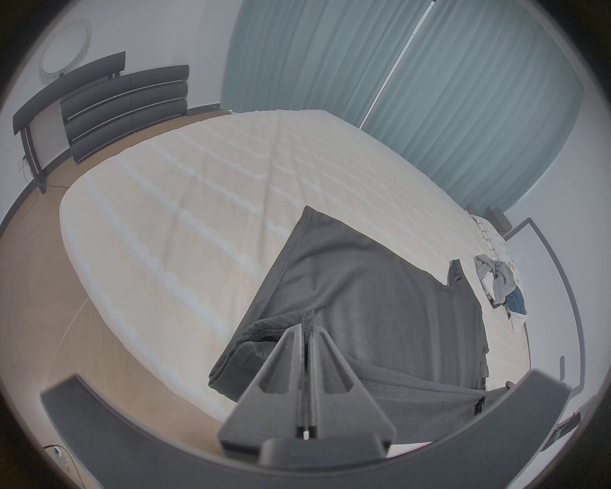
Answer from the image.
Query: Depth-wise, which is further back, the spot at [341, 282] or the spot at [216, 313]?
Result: The spot at [341, 282].
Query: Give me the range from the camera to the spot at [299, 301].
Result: 19.2 cm, roughly.
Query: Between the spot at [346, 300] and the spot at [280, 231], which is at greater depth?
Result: That would be the spot at [280, 231].
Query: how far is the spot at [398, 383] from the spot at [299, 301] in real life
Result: About 17.1 cm, straight-line.
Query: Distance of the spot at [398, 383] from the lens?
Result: 15.2 cm or so.
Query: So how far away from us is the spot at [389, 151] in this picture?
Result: About 92.7 cm from the camera.
